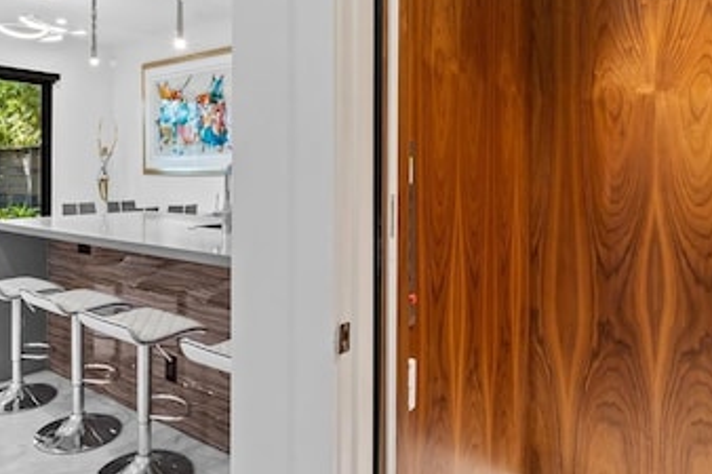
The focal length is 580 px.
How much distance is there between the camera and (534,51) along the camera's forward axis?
221cm

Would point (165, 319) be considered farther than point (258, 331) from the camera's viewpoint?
Yes

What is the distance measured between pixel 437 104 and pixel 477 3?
47 cm

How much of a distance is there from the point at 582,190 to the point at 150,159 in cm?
534

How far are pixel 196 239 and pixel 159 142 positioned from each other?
168 inches

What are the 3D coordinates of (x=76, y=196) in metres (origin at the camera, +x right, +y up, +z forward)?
(-3.38, 0.49, 6.57)

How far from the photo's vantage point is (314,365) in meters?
0.96

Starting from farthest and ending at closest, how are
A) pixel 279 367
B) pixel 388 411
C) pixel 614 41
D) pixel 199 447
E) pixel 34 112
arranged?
pixel 34 112 > pixel 199 447 > pixel 614 41 > pixel 388 411 > pixel 279 367

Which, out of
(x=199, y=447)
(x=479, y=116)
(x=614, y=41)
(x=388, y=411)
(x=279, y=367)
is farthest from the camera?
(x=199, y=447)

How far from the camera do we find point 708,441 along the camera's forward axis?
211cm

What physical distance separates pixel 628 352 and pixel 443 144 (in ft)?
4.02

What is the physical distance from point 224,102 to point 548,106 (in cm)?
424

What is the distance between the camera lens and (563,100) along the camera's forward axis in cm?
219

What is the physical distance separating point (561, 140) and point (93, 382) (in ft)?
8.43

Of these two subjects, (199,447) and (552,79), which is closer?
(552,79)

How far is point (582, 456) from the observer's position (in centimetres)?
234

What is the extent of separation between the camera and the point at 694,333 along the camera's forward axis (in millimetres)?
2100

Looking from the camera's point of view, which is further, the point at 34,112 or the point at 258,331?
the point at 34,112

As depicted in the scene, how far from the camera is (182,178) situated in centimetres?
617

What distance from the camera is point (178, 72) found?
19.8 ft

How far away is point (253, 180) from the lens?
3.19 feet

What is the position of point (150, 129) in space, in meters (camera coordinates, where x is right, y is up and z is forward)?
(-2.40, 1.25, 6.35)

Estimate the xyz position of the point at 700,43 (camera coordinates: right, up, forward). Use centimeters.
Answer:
(110, 64, 197)
